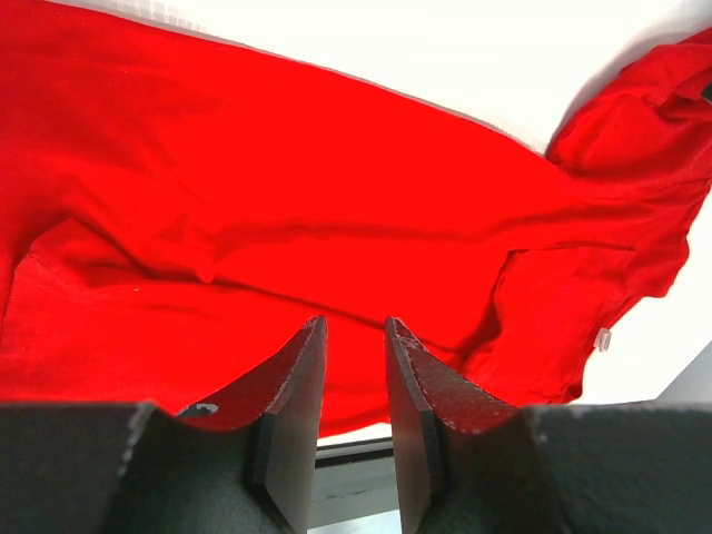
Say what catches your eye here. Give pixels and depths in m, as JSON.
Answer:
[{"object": "small white tag", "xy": [602, 339], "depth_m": 0.484}]

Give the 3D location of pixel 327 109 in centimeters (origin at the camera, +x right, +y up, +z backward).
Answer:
(-1.7, 9.0, -23.8)

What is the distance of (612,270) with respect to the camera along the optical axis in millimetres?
419

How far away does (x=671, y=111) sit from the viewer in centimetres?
32.9

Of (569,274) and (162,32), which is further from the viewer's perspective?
(569,274)

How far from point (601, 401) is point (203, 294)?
0.603 metres

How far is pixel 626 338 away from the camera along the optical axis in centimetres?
53.9

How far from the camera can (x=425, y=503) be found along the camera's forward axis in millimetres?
67

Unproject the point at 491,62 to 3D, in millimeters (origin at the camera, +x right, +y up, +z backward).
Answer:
(79, 126, -258)

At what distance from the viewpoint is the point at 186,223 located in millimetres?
244

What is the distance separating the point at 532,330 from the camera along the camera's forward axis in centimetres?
42.4

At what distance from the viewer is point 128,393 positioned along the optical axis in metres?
0.294

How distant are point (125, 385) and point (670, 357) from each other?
0.697m

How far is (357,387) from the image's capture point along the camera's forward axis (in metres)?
0.368

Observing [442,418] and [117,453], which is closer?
[117,453]

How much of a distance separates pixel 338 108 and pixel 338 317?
14.9cm

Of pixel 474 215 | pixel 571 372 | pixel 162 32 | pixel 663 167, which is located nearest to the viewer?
pixel 162 32

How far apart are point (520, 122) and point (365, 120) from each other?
4.48 inches
